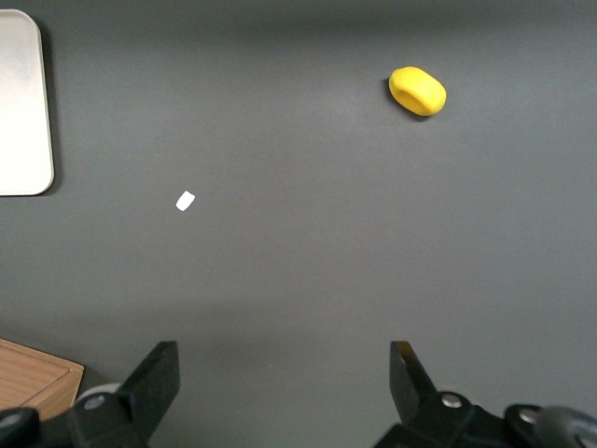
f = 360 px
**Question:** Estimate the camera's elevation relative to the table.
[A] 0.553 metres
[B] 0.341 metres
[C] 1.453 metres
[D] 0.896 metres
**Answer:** [A]

